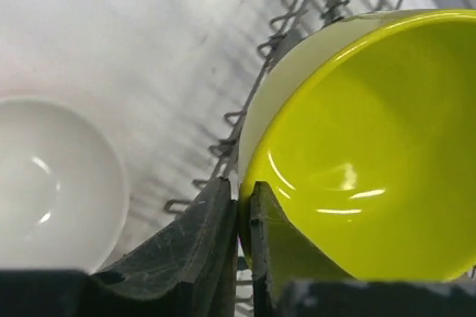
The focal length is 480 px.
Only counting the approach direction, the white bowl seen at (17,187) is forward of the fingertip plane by 8.7 cm.
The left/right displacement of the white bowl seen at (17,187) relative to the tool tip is 15.4 cm to the left.
